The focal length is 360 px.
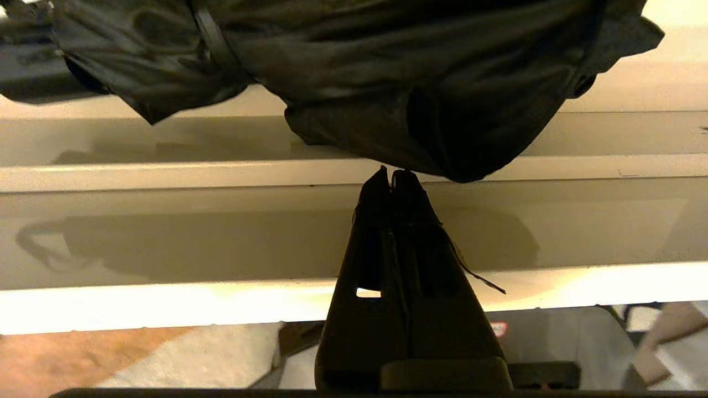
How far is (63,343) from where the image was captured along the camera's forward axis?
0.693m

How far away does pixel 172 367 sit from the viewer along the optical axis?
2.241 feet

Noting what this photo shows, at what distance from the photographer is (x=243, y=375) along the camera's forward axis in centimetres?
71.1
